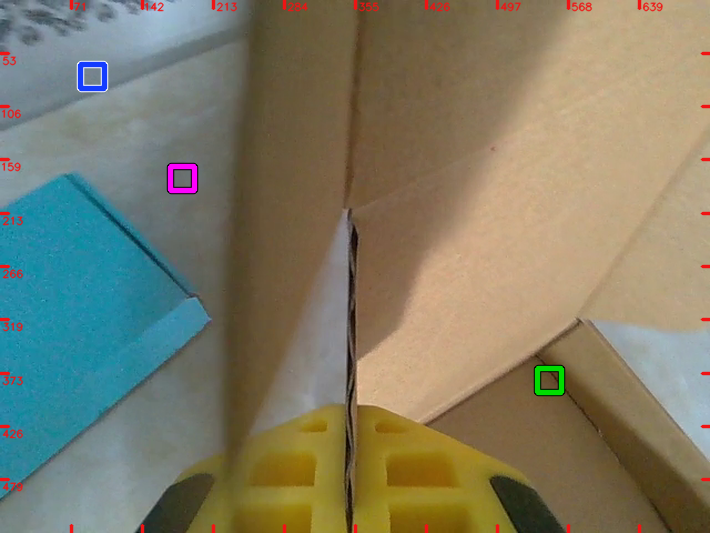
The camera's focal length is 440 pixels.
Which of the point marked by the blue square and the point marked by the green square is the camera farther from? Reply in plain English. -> In terms of distance to the camera, between the point marked by the blue square and the point marked by the green square the larger belongs to the point marked by the blue square.
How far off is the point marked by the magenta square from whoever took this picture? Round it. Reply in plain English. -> The point marked by the magenta square has a depth from the camera of 33 cm.
